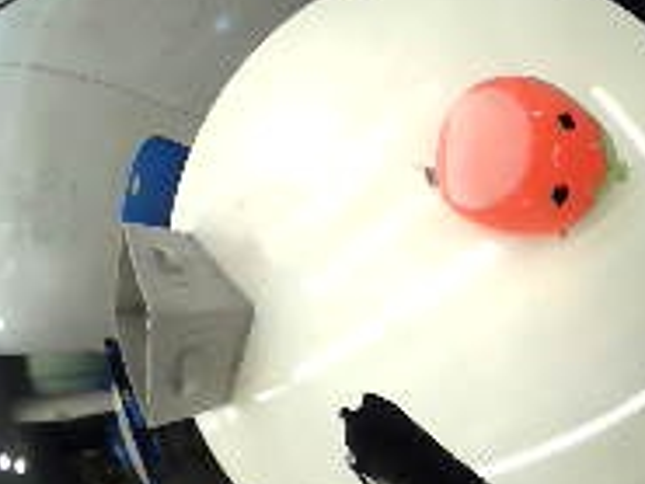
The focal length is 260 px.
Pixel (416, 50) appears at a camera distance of 28cm.
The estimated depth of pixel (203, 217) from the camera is 57cm.
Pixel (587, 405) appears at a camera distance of 12cm.
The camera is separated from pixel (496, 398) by 17cm.
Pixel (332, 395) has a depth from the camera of 29cm.
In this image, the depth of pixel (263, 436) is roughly 37cm.
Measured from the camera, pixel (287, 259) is 37cm away.
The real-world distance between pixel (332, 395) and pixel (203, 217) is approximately 46cm.
